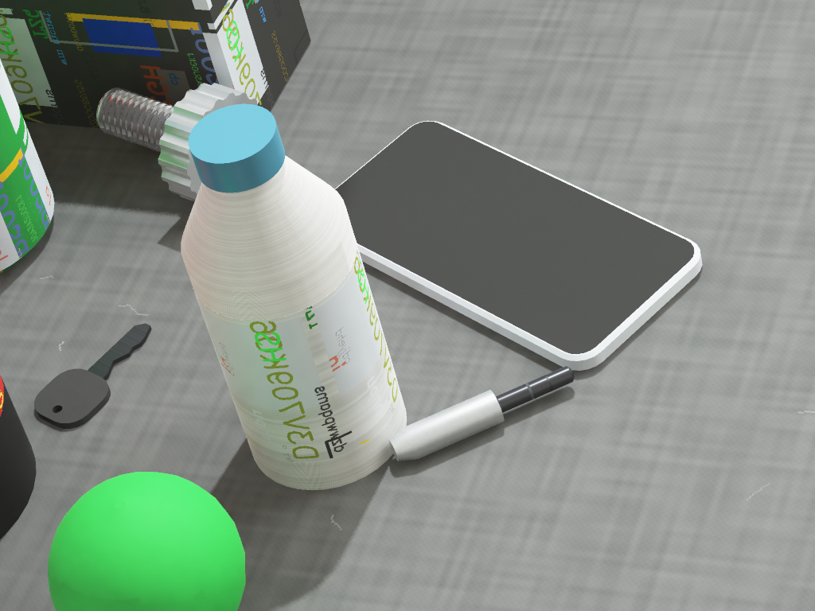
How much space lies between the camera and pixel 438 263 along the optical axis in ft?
3.408

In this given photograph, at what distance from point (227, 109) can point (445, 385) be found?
0.152 meters

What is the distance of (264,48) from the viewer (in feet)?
3.705

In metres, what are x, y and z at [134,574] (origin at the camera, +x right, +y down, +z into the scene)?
(-0.089, 0.087, 0.886)

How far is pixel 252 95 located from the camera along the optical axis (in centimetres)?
112.4

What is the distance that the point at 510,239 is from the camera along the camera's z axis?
3.413 ft

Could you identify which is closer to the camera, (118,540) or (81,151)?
(118,540)

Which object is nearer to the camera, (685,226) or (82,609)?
(82,609)

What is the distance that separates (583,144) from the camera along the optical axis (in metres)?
1.085

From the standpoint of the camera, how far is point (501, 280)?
102.5 centimetres

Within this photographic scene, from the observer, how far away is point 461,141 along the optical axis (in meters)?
1.089

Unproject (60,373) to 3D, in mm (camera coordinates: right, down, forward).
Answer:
(-133, 26, 1045)

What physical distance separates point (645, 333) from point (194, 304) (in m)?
0.182

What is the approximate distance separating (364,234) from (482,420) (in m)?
0.119

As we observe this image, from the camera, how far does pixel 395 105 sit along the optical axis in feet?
3.698

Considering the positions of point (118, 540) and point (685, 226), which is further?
point (685, 226)

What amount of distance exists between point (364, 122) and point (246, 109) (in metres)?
0.218
